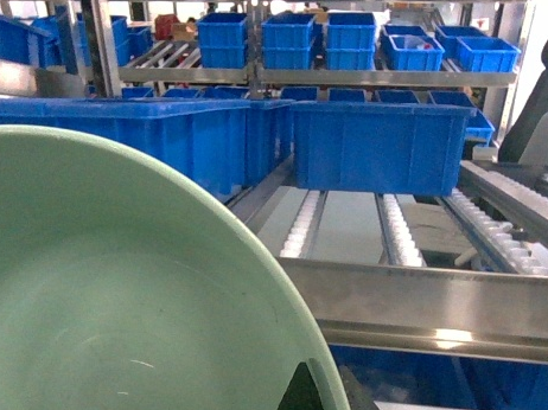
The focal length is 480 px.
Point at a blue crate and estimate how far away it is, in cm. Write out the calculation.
Pixel: (377, 142)
Edges: (293, 143), (462, 151)
Size in pixels = sqrt((462 - 293)**2 + (151 - 143)**2) = 169 px
Real size ~ 32.1 cm
Distance from the camera = focal length * real size / size in pixels = 480 * 32.1 / 169 = 91.2 cm
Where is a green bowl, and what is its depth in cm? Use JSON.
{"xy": [93, 357], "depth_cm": 11.7}
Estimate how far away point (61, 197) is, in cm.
8.8
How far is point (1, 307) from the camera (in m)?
0.11
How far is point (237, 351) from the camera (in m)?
0.10
